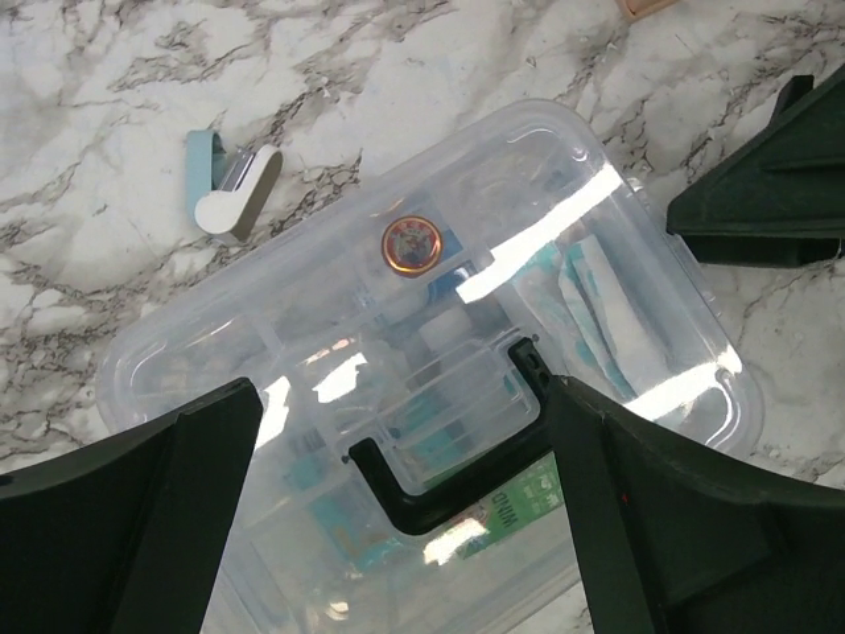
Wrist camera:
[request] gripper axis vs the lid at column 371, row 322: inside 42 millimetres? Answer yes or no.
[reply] Yes.
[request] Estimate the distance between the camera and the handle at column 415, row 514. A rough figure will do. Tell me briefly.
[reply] Around 185 millimetres.
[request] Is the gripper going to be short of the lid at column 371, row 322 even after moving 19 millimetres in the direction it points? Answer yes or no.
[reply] Yes.
